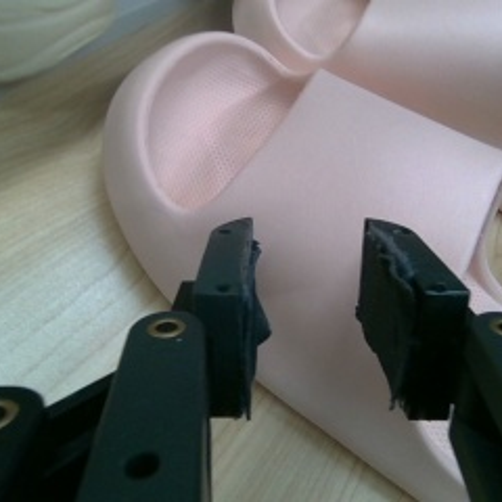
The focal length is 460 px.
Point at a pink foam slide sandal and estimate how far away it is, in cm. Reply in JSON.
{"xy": [243, 139], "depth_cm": 18.5}
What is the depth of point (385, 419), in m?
0.145
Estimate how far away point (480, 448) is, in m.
0.069
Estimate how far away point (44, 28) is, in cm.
15.0
